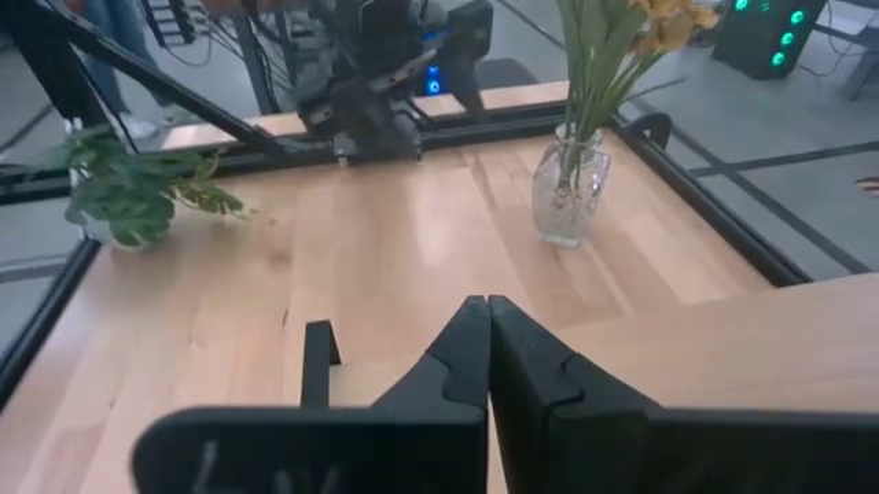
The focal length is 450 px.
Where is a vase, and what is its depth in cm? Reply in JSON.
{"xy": [566, 192], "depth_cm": 45.5}
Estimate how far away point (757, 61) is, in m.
2.79
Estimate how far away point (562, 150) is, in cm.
43.8
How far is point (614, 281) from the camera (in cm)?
45.3
